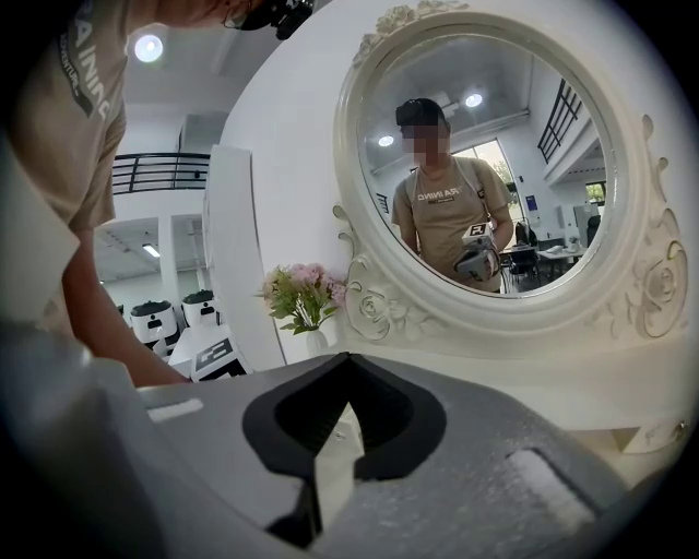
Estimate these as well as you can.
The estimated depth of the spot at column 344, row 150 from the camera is 295 millimeters.
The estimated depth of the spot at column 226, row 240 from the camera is 730 millimeters.
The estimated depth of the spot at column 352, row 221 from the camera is 315 millimeters.
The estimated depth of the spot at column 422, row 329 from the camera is 270 millimeters.
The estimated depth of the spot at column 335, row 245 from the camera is 421 millimeters.
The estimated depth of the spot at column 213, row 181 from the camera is 674 millimeters.
